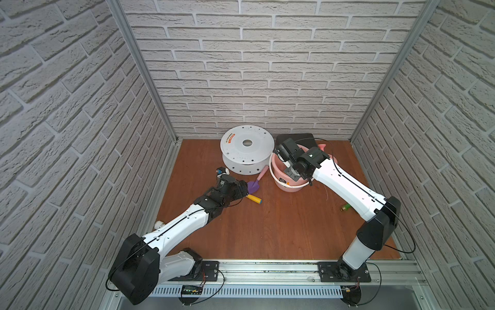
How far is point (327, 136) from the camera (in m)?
1.252
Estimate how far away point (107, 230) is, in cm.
70.6
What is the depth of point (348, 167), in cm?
110.7
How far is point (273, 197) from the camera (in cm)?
96.7
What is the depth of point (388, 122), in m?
0.943
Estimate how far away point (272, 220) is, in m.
0.895
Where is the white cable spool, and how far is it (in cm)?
(245, 150), 104.6 cm
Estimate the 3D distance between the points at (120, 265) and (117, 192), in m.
0.421
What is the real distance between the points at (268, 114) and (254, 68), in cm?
28.8
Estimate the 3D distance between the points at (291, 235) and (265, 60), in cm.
81.9
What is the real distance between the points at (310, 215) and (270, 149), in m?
0.396
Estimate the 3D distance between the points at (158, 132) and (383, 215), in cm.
110.0
